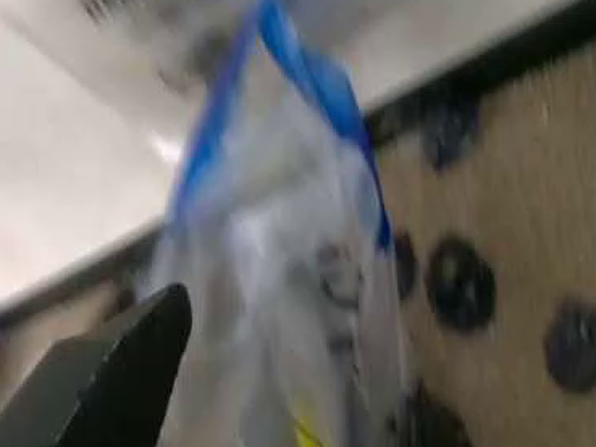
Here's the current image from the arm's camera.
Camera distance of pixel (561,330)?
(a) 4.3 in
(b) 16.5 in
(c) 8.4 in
b

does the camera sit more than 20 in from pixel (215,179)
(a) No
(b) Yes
a

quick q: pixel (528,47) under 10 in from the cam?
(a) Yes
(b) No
b

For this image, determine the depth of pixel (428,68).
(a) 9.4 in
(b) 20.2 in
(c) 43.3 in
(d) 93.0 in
b

